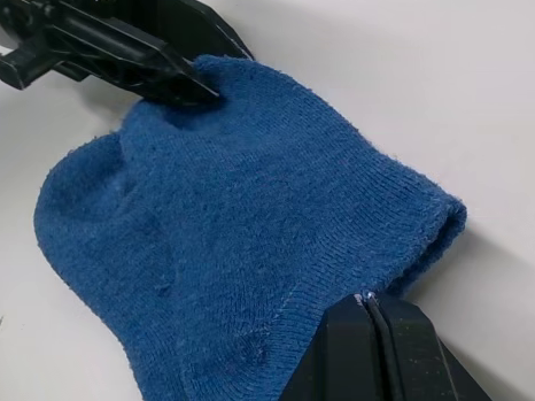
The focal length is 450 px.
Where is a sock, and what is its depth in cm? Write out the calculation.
Position in the image: (210, 229)
Edges: (135, 376), (324, 102)
Span in the image = √((324 - 135)² + (376 - 102)²) = 333 px
Physical span ≈ 10.8 cm
Depth = focal length · physical span / span in the image = 450 · 10.8 / 333 = 14.6 cm
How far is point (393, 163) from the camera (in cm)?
12.8
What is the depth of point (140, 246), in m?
0.15
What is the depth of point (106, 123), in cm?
22.6
